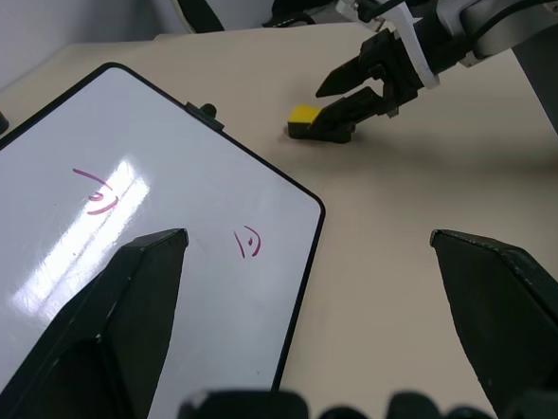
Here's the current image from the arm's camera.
Need the closer of the spot at pixel 59,265 and the spot at pixel 246,199 to the camera.
the spot at pixel 59,265
Find the depth of the spot at pixel 362,77.
around 0.348 meters
Which is farther away in this picture, the spot at pixel 252,244 or the spot at pixel 143,407?
the spot at pixel 252,244
Compute the depth of the spot at pixel 532,285 in camera coordinates.
around 0.066 meters
How far off is the spot at pixel 183,8 from whoever took this picture?
around 0.764 meters
Straight-line distance, the spot at pixel 183,8 to the spot at pixel 59,265?
around 0.732 meters
